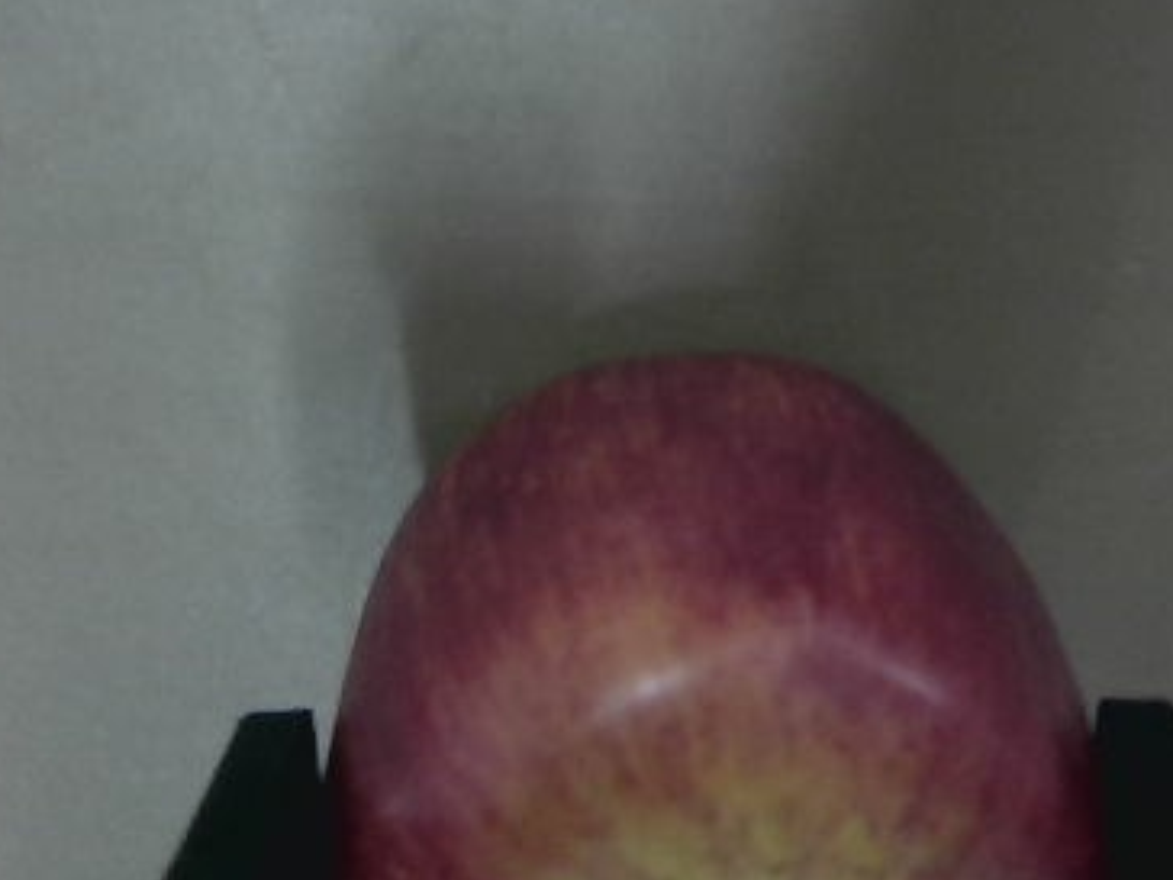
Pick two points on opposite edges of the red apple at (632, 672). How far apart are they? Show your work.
Actual span ≈ 7.2 cm
Opposite edges: (349, 672), (1068, 672)
Span in pixels = 1068 - 349 = 719 px
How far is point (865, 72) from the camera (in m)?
0.17
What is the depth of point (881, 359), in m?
0.18
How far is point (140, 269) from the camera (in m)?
0.18
